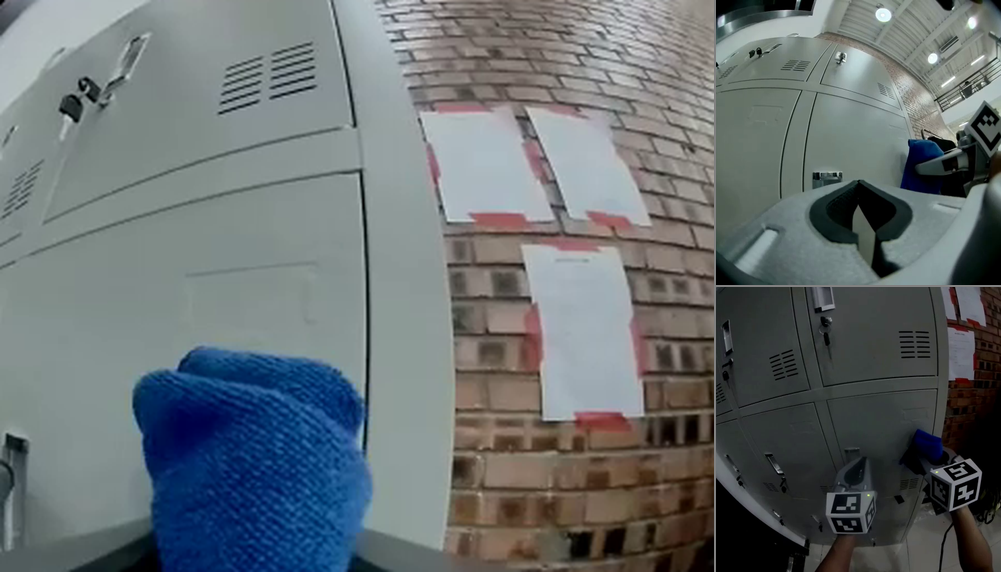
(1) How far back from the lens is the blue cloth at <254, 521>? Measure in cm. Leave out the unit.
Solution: 5
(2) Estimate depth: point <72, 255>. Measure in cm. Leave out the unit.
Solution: 16
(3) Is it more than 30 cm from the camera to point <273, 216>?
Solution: No
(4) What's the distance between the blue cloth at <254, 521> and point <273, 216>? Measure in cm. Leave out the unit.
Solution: 13
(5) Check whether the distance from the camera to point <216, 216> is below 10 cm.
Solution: No
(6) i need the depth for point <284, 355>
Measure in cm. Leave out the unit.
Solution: 12
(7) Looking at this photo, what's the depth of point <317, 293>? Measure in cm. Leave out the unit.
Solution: 13
